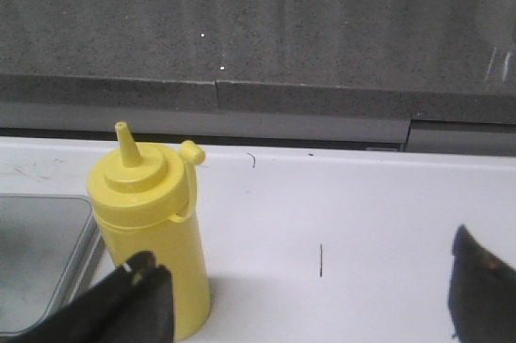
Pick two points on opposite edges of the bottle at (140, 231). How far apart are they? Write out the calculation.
Actual span ≈ 6.1 cm
Edges: (101, 233), (197, 229)
Span in the image = √((197 − 101)² + (233 − 229)²) = 96 px
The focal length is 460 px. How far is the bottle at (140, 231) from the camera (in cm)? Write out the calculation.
Depth = focal length × actual span ÷ span in the image = 460 × 6.1 ÷ 96 = 29.2 cm
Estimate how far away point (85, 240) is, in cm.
41.2
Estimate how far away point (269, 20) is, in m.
0.62
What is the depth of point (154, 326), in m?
0.10
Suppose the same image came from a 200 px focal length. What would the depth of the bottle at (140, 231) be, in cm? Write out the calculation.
Depth = focal length × actual span ÷ span in the image = 200 × 6.1 ÷ 96 = 12.7 cm
